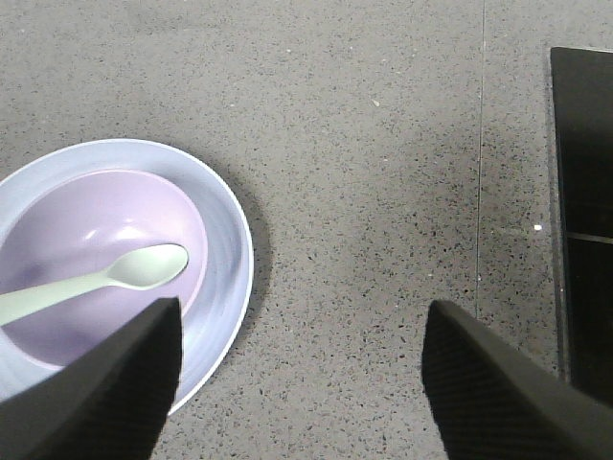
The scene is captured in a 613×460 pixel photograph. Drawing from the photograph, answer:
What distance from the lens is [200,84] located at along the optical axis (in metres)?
0.440

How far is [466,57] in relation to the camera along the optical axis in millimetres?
446

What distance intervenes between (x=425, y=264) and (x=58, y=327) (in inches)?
10.05

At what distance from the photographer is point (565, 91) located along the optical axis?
420 millimetres

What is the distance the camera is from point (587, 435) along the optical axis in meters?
0.065

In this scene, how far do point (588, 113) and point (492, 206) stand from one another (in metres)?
0.130

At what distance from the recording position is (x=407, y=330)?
1.080 ft

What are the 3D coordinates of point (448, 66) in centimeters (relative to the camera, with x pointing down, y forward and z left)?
(-13.8, 44.1, -13.2)

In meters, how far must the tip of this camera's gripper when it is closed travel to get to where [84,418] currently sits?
0.061

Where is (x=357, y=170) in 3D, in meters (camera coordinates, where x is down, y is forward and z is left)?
(-0.037, 0.391, -0.042)

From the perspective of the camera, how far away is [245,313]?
338 millimetres

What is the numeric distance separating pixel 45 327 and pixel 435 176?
301 millimetres

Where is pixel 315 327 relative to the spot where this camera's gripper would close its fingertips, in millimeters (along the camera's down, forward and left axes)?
(48, 211, -6)

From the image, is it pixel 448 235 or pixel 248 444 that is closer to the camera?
pixel 248 444

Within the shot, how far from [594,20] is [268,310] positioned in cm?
42.1

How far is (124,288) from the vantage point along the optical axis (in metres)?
0.340

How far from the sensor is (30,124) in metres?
0.426

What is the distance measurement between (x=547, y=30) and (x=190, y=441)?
470mm

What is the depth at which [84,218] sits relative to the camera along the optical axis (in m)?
0.343

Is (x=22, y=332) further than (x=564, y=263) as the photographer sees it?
No

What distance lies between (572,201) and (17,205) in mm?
426

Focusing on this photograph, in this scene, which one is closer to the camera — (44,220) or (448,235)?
(44,220)

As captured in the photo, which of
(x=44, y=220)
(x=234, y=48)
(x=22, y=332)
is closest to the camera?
(x=22, y=332)

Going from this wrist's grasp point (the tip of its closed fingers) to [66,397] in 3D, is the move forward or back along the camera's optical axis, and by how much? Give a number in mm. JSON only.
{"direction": "back", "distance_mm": 47}

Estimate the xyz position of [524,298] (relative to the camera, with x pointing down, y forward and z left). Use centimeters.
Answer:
(5.9, 33.8, -15.4)

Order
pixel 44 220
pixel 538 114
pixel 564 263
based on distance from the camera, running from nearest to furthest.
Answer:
pixel 44 220
pixel 564 263
pixel 538 114

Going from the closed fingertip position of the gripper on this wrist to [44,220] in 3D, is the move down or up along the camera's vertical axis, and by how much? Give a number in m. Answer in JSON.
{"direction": "up", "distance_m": 0.026}
